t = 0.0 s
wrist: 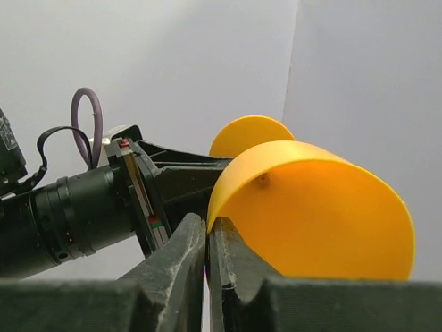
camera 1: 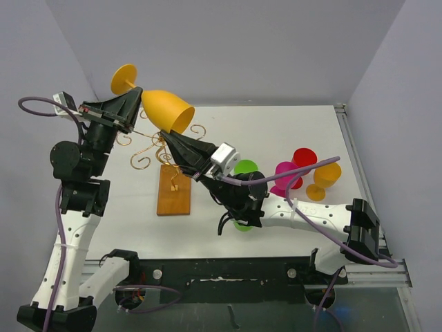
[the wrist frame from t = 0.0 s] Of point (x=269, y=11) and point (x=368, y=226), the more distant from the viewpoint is point (x=269, y=11).
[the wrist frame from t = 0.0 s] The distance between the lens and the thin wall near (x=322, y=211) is 18cm.
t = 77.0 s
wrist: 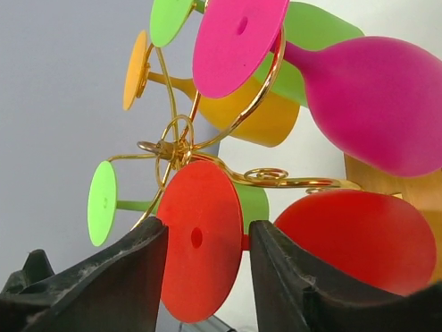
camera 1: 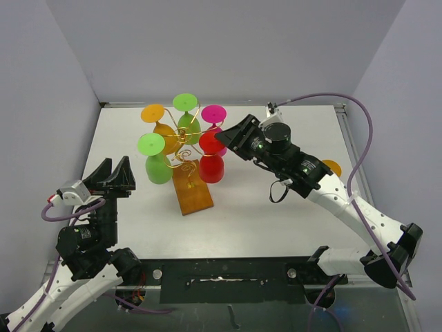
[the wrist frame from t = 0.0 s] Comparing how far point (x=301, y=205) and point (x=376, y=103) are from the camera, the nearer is point (x=301, y=205).
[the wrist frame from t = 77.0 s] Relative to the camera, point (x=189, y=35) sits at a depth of 79cm.
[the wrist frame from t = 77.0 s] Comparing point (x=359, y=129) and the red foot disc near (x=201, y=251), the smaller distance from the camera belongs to the red foot disc near (x=201, y=251).
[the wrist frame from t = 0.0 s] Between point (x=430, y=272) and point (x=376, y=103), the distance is 32cm.
